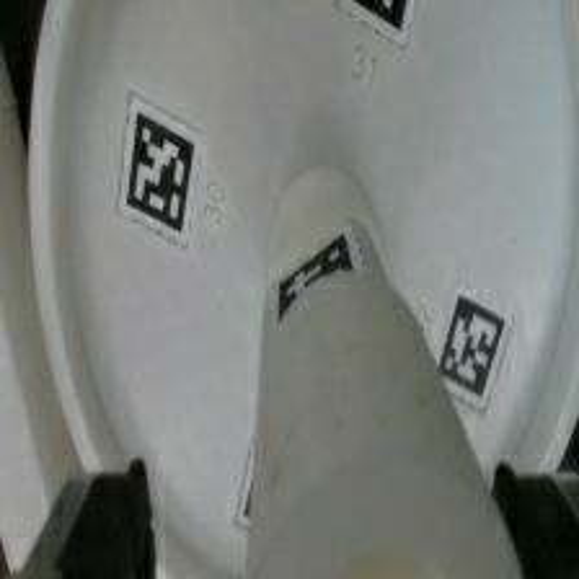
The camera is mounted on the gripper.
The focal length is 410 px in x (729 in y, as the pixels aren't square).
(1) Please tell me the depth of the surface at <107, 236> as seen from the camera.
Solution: Its depth is about 0.145 m.
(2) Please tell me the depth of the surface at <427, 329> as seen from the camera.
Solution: Its depth is about 0.158 m.
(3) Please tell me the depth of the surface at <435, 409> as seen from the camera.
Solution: Its depth is about 0.063 m.
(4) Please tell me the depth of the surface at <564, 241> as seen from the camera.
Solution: Its depth is about 0.152 m.
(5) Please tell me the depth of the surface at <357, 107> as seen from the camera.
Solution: Its depth is about 0.140 m.
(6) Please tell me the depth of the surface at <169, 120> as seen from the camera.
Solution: Its depth is about 0.138 m.
